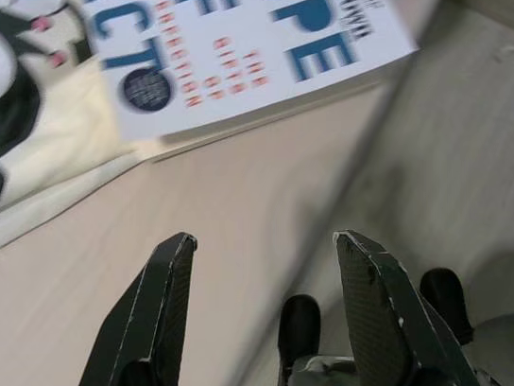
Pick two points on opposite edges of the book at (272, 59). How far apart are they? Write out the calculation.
Physical size ≈ 20.6 cm
Endpoints: (99, 59), (400, 59)
Apparent size = 400 - 99 = 301 px
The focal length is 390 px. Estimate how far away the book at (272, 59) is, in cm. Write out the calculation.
Depth = focal length · physical size / apparent size = 390 · 20.6 / 301 = 26.7 cm
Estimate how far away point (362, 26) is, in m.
0.261
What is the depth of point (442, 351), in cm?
6.8
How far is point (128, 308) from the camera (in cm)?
7.6
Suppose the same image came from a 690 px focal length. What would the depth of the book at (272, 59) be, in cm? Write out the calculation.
Depth = focal length · physical size / apparent size = 690 · 20.6 / 301 = 47.2 cm
